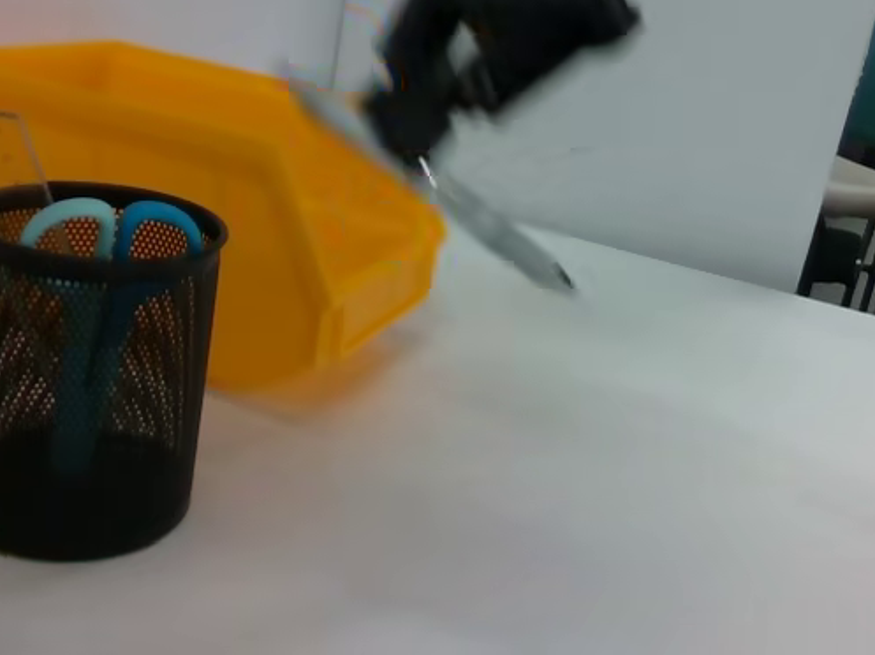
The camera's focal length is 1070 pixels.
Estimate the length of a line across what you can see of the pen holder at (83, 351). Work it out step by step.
True size ~ 12.9 cm
Opposite edges: (84, 559), (95, 186)
Apparent size = sqrt((95 - 84)**2 + (559 - 186)**2) = 373 px
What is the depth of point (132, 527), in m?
0.355
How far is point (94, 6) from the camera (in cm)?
59.3
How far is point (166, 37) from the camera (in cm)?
66.7
